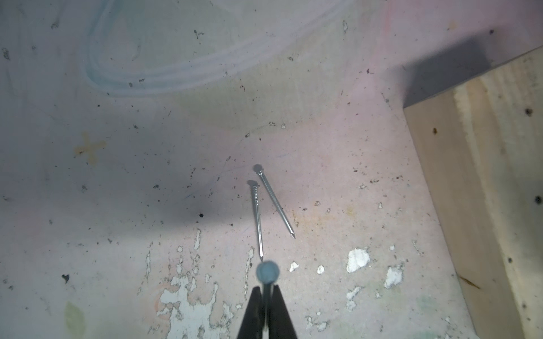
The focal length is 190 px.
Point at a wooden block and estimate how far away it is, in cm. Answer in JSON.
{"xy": [476, 128], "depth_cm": 11.3}
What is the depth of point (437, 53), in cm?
14.9
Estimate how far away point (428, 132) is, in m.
0.135
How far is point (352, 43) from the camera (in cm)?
14.6
